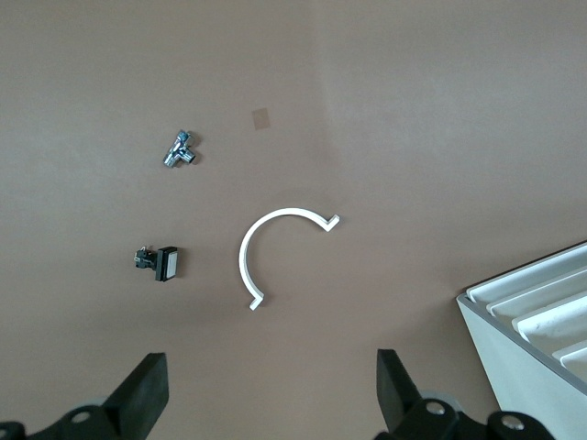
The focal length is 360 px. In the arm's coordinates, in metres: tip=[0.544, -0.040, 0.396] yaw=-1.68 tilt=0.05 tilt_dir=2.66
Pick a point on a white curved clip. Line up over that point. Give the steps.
White curved clip: at (326, 225)
Going straight down, the gripper lands at: (295, 228)
Gap right in the picture ≈ 0.049 m
Gap up in the picture ≈ 0.006 m
Picture right, in the arm's axes = (cos(yaw), sin(yaw)) = (cos(-1.68), sin(-1.68)) = (-0.109, -0.994)
Picture up, in the arm's axes = (-sin(yaw), cos(yaw)) = (0.994, -0.109)
Move = gap right × picture right + gap up × picture up = 0.049 × (-0.109, -0.994) + 0.006 × (0.994, -0.109) = (0.001, -0.049) m
New position = tip + move = (0.544, -0.040) + (0.001, -0.049) = (0.545, -0.089) m
Distance to move = √(0.001² + (-0.049)²) = 0.049 m
Lined up to begin with (within 0.02 m)? 0.049 ≥ 0.02, so no
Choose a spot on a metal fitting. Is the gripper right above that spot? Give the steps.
Metal fitting: at (178, 151)
Going straight down, the gripper lands at: (295, 228)
Gap right in the picture ≈ -0.173 m
Gap up in the picture ≈ 0.123 m
Picture right, in the arm's axes = (cos(yaw), sin(yaw)) = (cos(-1.68), sin(-1.68)) = (-0.109, -0.994)
Picture up, in the arm's axes = (-sin(yaw), cos(yaw)) = (0.994, -0.109)
Move = gap right × picture right + gap up × picture up = -0.173 × (-0.109, -0.994) + 0.123 × (0.994, -0.109) = (0.141, 0.159) m
New position = tip + move = (0.544, -0.040) + (0.141, 0.159) = (0.685, 0.119) m
Distance to move = √(0.141² + 0.159²) = 0.213 m
Lined up (within 0.02 m)? 0.213 ≥ 0.02, so no
